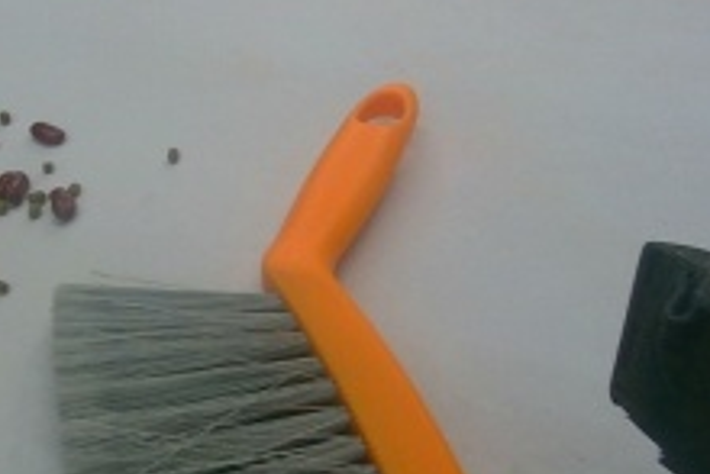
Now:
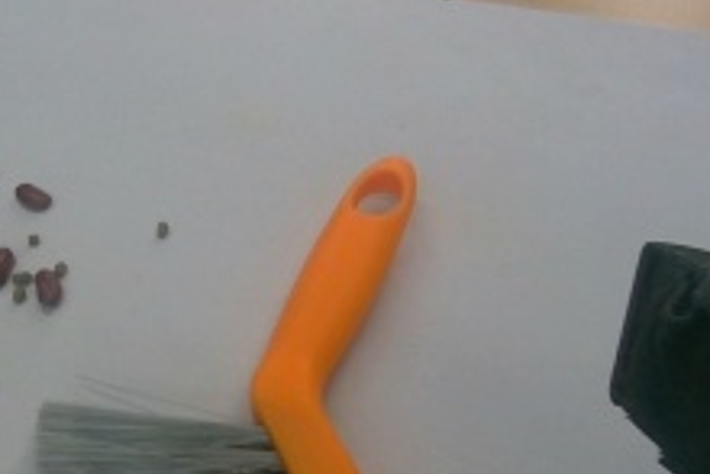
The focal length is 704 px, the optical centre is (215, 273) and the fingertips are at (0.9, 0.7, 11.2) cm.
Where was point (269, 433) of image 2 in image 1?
[283, 299]
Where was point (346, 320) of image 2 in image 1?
[356, 210]
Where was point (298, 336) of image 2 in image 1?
[309, 222]
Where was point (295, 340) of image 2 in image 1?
[306, 225]
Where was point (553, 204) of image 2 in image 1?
[550, 123]
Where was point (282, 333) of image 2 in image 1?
[293, 221]
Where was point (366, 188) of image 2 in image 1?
[370, 107]
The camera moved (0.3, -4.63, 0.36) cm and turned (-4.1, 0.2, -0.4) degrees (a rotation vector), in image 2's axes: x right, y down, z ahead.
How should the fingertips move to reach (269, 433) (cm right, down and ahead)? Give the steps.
In image 1: (283, 299)
Lens distortion: small
Without the rotation = (283, 299) rotated by (4.1, -0.2, 0.4) degrees = (281, 249)
Shift in y = 249 - 433 = -184 px
Pixels from centre = 249 - 273 = -24 px
Depth = (focal length * move down - pixels from centre * move ahead) / shift = (704 * (-4.63) - (-24) * 0.36) / (-184) = (-3259.52 - (-8.64)) / (-184) = -3250.88 / (-184) = 17.7 cm
Right of the camera = (x - centre x) * depth / focal length = (269 - 215) * 17.7 / 704 = 1.4 cm
Down from the camera = (y - centre y) * depth / focal length = (433 - 273) * 17.7 / 704 = 4.0 cm
From the fingertips = (right, down, depth) - fingertips = (1.4, 4.0, 17.7) - (0.9, 0.7, 11.2) = (0.5, 3.3, 6.5) cm
Between the fingers? no
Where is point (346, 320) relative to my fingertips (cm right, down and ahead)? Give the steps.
In image 1: (356, 210)
Lens distortion: small
Without the rotation = (356, 210) rotated by (4.1, -0.2, 0.4) degrees = (355, 160)
Shift in y = 160 - 320 = -160 px
Pixels from centre = 160 - 273 = -113 px
Depth = (focal length * move down - pixels from centre * move ahead) / shift = (704 * (-4.63) - (-113) * 0.36) / (-160) = (-3259.52 - (-40.68)) / (-160) = -3218.84 / (-160) = 20.1 cm
Right of the camera = (x - centre x) * depth / focal length = (346 - 215) * 20.1 / 704 = 3.7 cm
Down from the camera = (y - centre y) * depth / focal length = (320 - 273) * 20.1 / 704 = 1.3 cm
From the fingertips = (right, down, depth) - fingertips = (3.7, 1.3, 20.1) - (0.9, 0.7, 11.2) = (2.8, 0.6, 8.9) cm
Between the fingers? no
